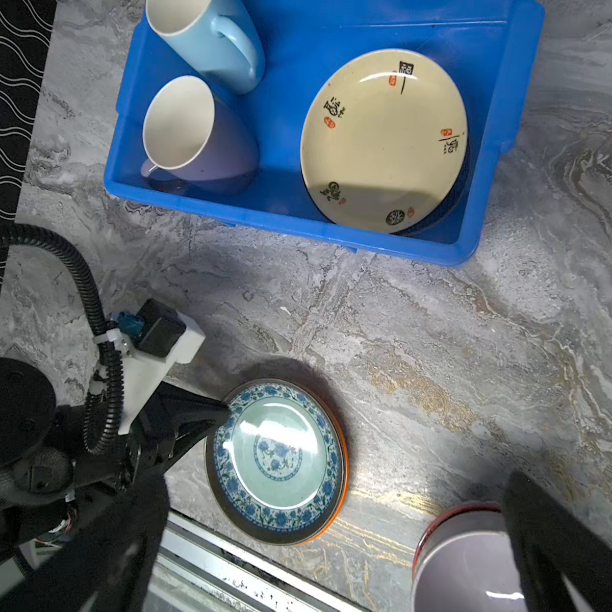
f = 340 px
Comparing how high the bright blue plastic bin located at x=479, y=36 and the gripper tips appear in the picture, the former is higher.
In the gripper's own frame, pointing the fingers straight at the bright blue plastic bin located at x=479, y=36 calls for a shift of 0.143m to the right and 0.148m up.
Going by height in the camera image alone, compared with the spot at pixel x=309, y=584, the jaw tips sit higher.
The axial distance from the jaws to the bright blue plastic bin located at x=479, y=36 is 0.332m.
